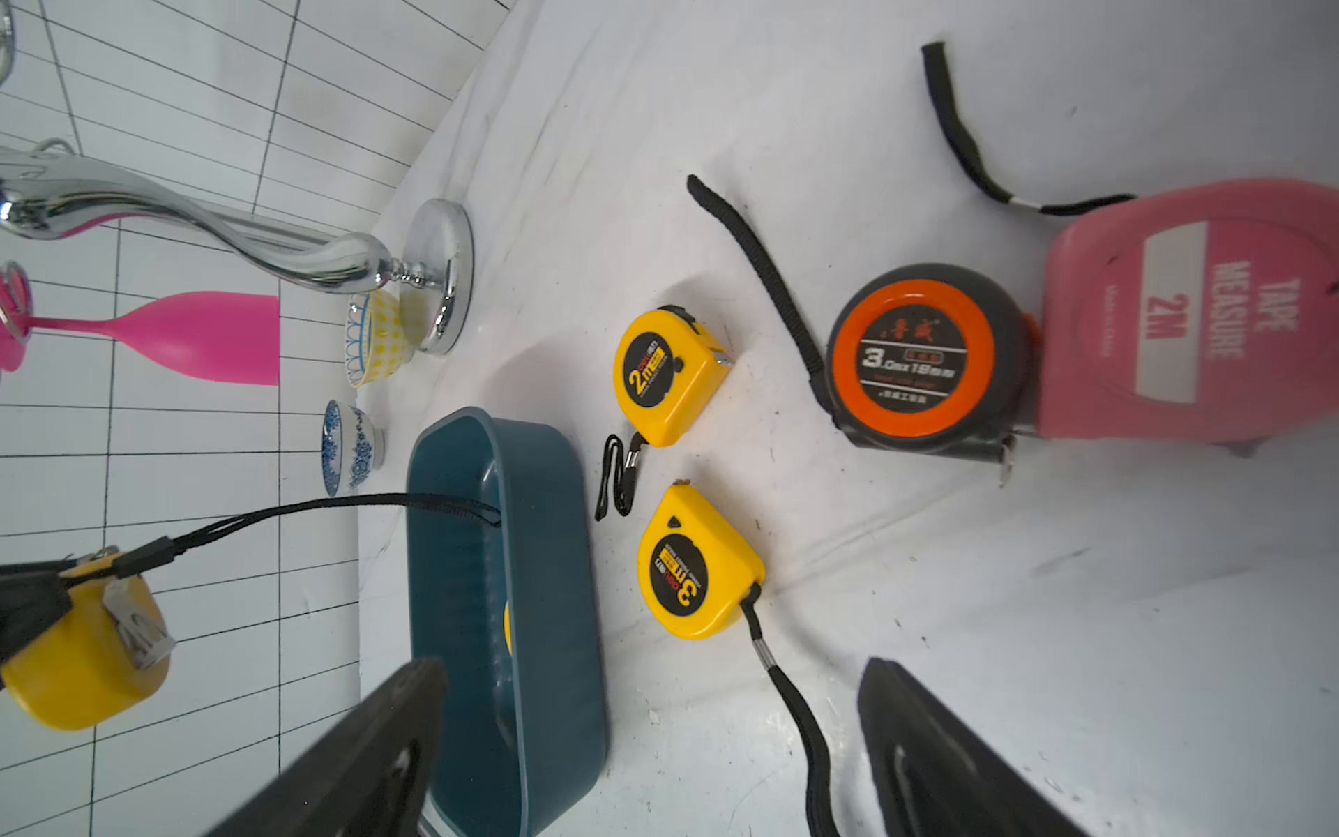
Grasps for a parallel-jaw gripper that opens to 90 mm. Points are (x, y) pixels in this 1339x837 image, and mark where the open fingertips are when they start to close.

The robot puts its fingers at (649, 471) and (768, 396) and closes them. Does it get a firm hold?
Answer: No

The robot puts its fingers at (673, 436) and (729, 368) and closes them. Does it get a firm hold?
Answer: No

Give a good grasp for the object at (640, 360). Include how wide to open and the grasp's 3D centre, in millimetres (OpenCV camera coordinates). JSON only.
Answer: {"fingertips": [[657, 454], [750, 344]], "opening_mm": 78, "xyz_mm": [25, -7, 238]}

